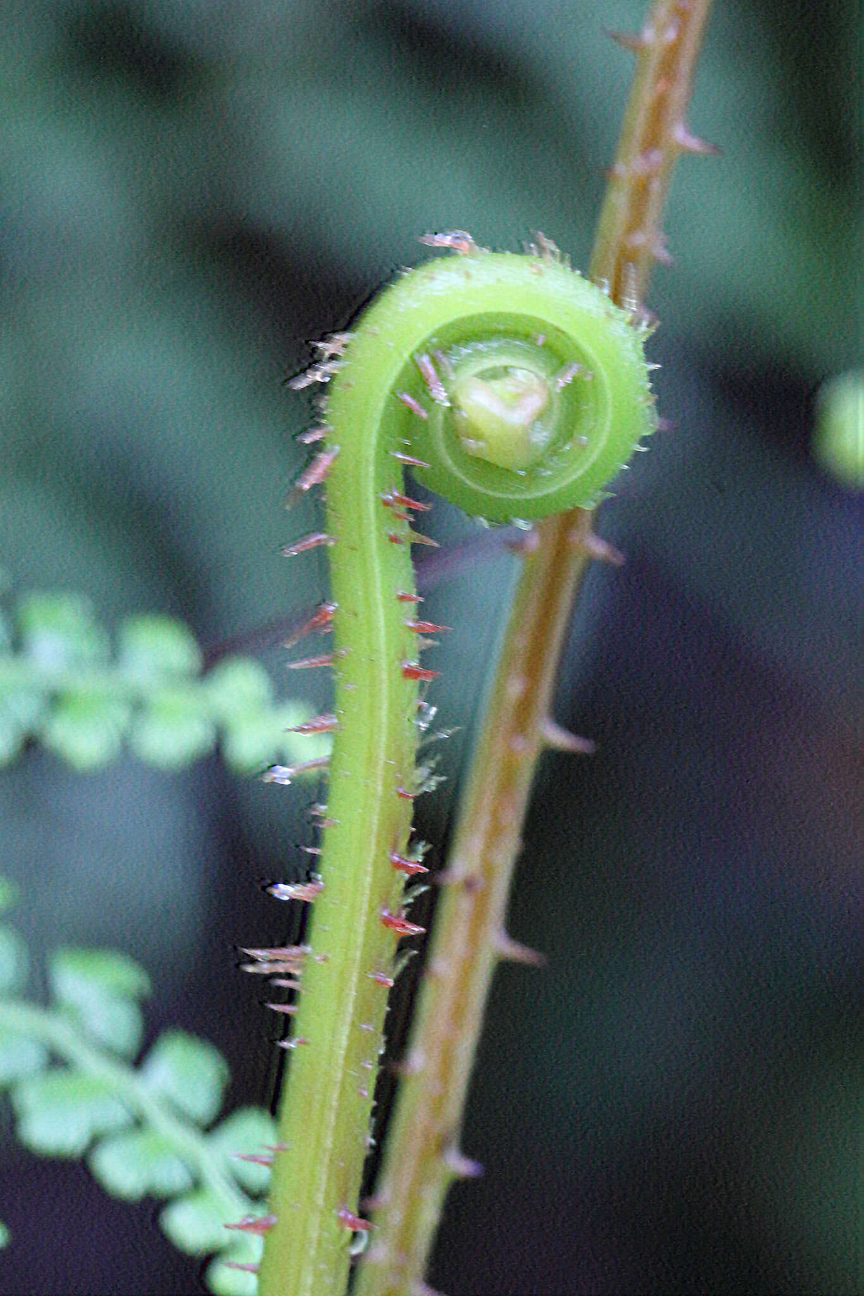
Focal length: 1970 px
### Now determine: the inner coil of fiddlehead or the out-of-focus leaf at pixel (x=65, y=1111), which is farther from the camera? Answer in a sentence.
Of the inner coil of fiddlehead and the out-of-focus leaf at pixel (x=65, y=1111), the more remote from the camera is the out-of-focus leaf.

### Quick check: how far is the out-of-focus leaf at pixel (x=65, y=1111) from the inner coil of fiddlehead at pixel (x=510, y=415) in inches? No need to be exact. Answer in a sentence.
Taking depth into account, the out-of-focus leaf at pixel (x=65, y=1111) and the inner coil of fiddlehead at pixel (x=510, y=415) are 3 inches apart.

